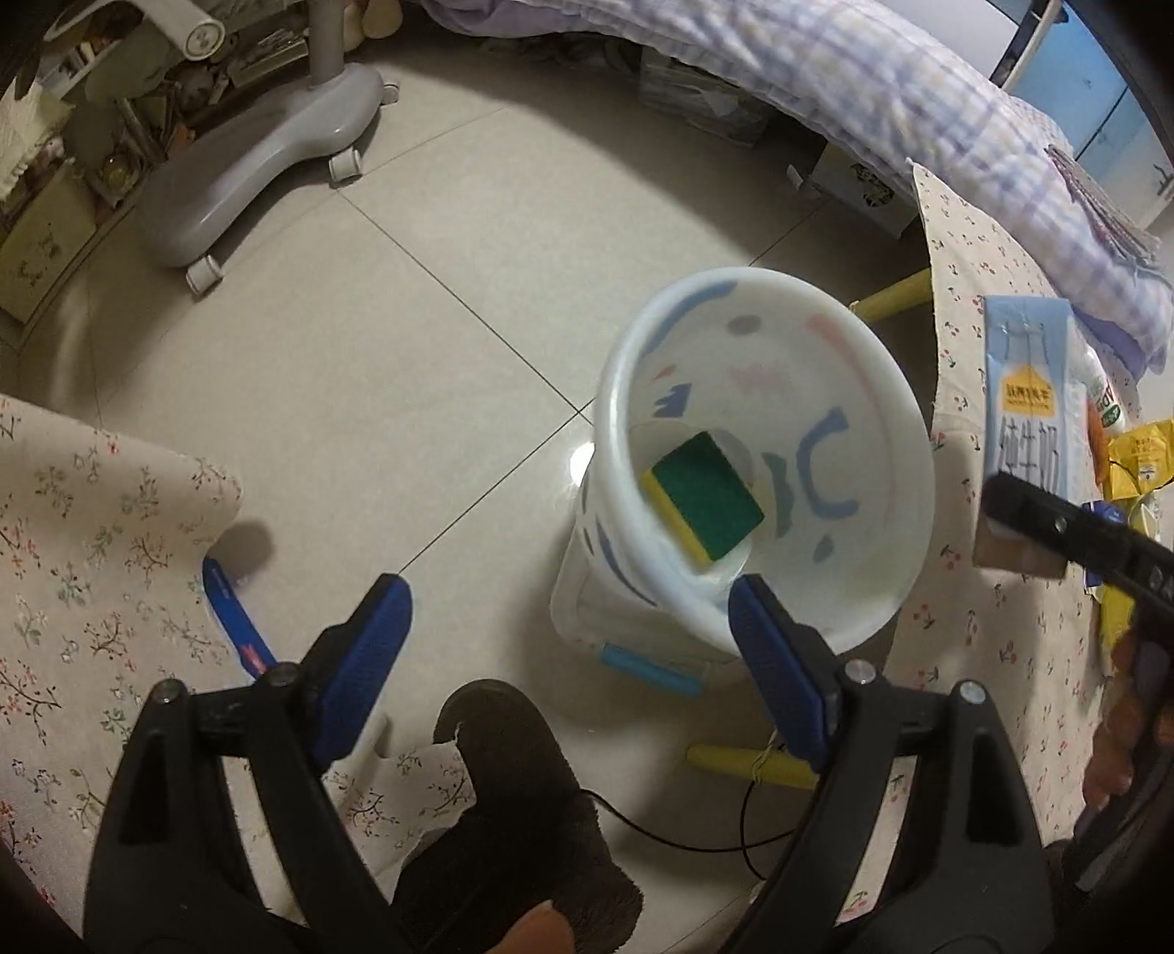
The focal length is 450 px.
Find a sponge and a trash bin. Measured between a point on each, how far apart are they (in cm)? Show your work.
Sponge: at (701, 496), depth ≈ 32.5 cm
Trash bin: at (764, 456), depth ≈ 32.7 cm
Offset across the image ≈ 6.0 cm
Depth offset = 32.7 - 32.5 = 0.2 cm
Distance = sqrt(offset across the image^2 + depth offset^2) = sqrt(6.0^2 + 0.2^2) = 6.0 cm
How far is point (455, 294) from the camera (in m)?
0.545
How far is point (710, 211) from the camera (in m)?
0.629
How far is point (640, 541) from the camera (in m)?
0.155
